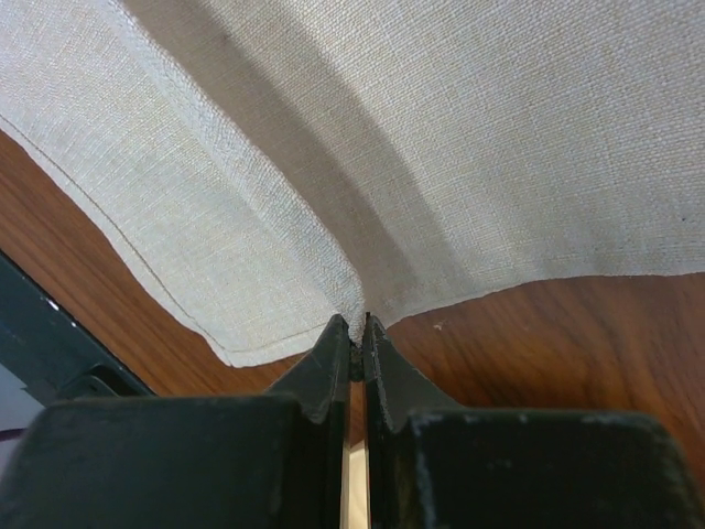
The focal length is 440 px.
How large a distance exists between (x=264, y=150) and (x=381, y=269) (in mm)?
57

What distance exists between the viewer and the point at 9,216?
0.735 ft

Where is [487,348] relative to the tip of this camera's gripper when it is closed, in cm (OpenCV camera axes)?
(5.1, 1.3, 2.2)

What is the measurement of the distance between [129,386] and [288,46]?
0.802 feet

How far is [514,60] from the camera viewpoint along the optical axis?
4.41 inches

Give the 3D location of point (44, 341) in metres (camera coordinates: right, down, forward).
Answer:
(-0.208, 0.046, 0.281)

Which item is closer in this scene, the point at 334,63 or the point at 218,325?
the point at 334,63

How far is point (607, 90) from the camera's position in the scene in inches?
4.28

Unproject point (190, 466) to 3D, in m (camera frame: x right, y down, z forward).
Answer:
(-0.012, 0.014, 0.031)

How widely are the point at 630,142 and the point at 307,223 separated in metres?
0.093

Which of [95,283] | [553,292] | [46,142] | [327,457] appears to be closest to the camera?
[327,457]

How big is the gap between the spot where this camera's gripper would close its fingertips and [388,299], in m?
0.018

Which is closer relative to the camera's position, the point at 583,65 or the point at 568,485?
the point at 568,485

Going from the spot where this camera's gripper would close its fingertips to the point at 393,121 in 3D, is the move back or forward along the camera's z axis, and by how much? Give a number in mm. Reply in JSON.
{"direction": "back", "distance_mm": 19}

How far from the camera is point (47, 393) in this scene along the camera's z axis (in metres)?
0.322

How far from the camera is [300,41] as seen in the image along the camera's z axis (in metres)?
0.127

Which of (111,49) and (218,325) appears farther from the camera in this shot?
(218,325)

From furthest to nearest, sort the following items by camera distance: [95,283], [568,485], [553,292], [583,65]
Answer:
[95,283], [553,292], [583,65], [568,485]

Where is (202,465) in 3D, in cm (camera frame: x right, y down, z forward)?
(-1.2, 1.4, 3.1)

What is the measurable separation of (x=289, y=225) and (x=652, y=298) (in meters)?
0.121

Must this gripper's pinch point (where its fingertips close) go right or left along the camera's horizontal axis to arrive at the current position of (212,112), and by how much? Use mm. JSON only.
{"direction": "left", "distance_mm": 45}

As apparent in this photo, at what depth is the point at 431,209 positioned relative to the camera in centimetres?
14.1

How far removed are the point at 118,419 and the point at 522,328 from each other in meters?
0.150

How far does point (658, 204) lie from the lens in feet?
0.379

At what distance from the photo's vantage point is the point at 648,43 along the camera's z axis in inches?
4.00

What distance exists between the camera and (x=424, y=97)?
12.4 cm

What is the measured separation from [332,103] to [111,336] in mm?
209
